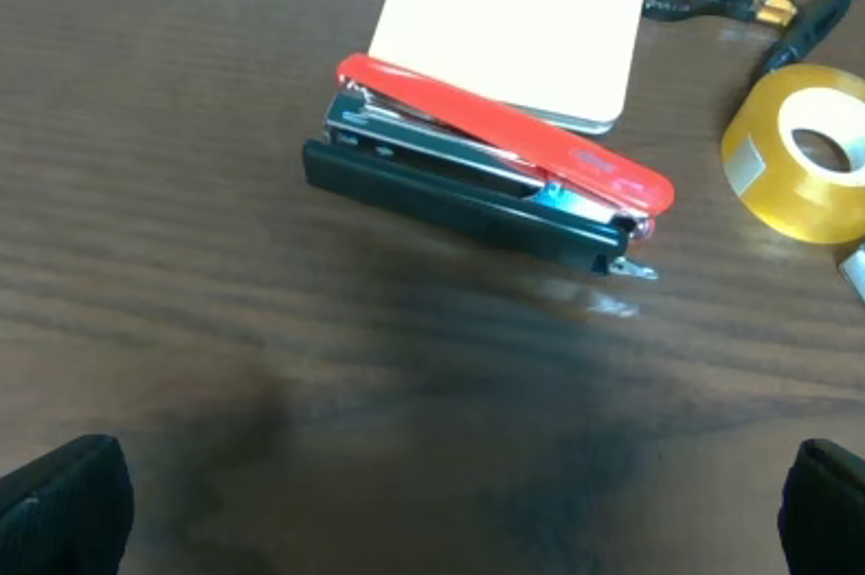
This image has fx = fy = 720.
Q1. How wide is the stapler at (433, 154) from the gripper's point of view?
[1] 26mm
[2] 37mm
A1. [2] 37mm

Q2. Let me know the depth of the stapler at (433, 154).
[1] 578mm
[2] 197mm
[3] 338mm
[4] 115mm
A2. [2] 197mm

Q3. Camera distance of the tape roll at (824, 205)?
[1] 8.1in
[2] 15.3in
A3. [1] 8.1in

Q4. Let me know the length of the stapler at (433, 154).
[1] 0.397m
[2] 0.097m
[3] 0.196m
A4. [2] 0.097m

